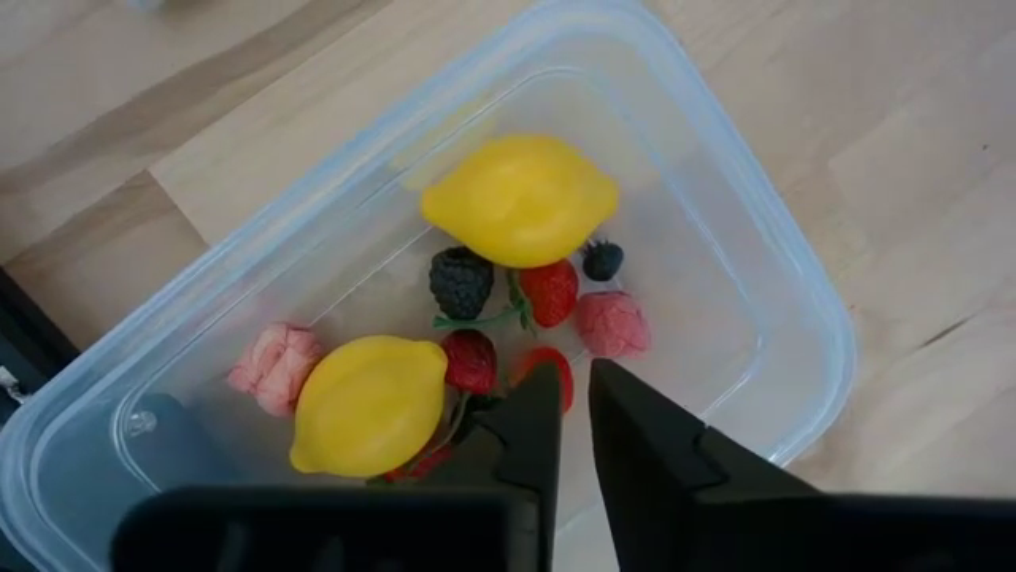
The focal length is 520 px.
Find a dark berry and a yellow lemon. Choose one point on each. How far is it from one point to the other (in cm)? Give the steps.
Dark berry: at (461, 270), depth ≈ 17.6 cm
Yellow lemon: at (372, 396), depth ≈ 16.0 cm
Gap in the image plane ≈ 4.7 cm
Depth gap = 17.6 - 16.0 = 1.6 cm
Total distance = √(gap in the image plane² + depth gap²) = √(4.7² + 1.6²) = 5.0 cm
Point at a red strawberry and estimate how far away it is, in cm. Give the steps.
Pixel: (470, 375)
Edge pixels: (468, 329), (468, 391)
Size in the image = 391 - 329 = 62 px
Real size ≈ 2.2 cm
Depth = focal length × real size / size in the image = 520 × 2.2 / 62 = 18.5 cm
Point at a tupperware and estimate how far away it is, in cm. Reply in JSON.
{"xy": [524, 86], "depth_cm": 19.1}
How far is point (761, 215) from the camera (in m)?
0.12
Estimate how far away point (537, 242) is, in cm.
16.1
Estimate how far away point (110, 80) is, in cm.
16.8
